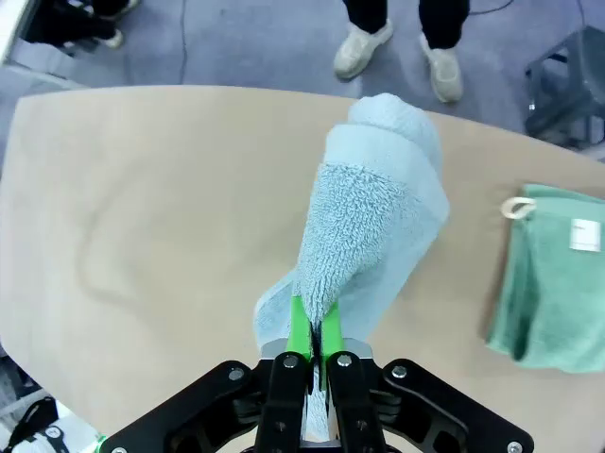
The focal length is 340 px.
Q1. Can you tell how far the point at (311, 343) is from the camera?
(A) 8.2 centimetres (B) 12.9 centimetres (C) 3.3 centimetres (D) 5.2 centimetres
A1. (B)

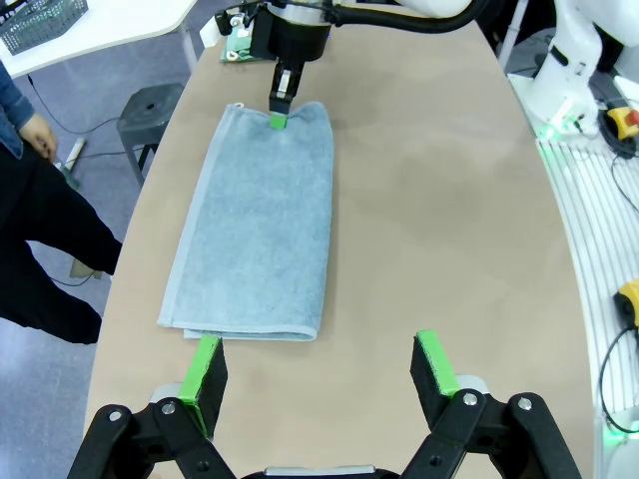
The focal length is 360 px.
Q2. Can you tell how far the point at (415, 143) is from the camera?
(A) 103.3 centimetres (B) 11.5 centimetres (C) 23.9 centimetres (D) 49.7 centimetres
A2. (D)

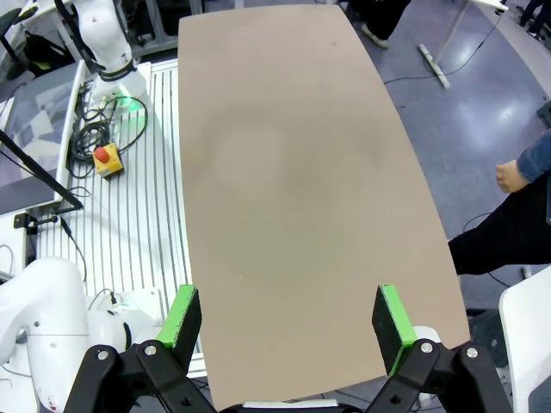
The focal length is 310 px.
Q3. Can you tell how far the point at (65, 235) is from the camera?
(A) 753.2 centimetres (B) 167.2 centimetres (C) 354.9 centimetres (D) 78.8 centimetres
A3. (D)

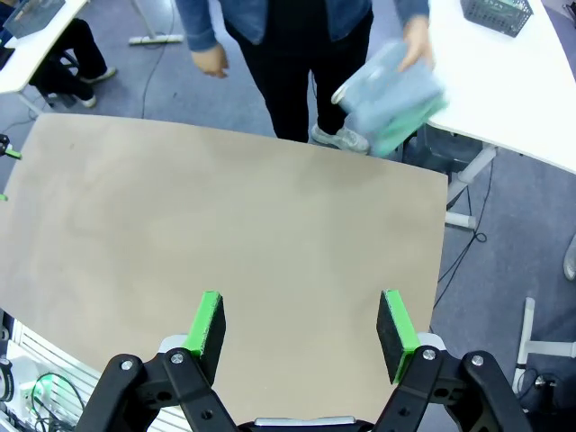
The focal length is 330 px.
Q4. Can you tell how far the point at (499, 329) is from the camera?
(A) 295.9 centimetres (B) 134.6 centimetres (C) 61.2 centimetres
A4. (B)

